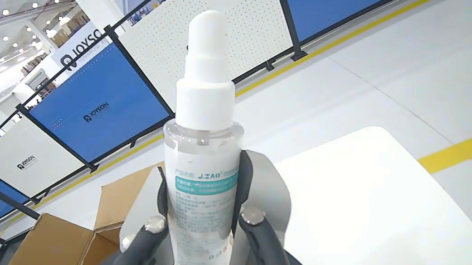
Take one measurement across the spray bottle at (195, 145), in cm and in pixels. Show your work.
Physical size ≈ 3.3 cm
Edge pixels: (164, 147), (239, 144)
Size in pixels = √((239 − 164)² + (147 − 144)²) = 75 px
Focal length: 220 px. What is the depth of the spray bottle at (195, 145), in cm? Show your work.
Depth = focal length × physical size ÷ size in pixels = 220 × 3.3 ÷ 75 = 9.7 cm
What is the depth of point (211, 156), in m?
0.092
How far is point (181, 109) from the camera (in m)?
0.093
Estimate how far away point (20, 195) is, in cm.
323.2
